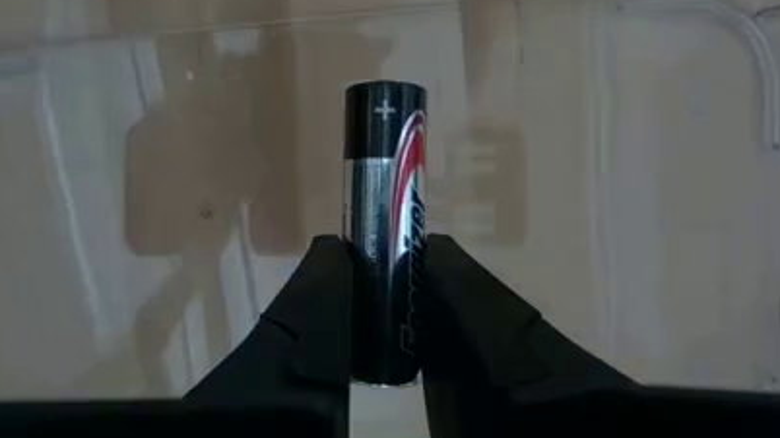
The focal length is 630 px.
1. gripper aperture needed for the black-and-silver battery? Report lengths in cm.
1.2
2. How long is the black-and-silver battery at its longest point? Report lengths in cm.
4.5
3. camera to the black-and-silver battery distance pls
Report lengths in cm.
9.6
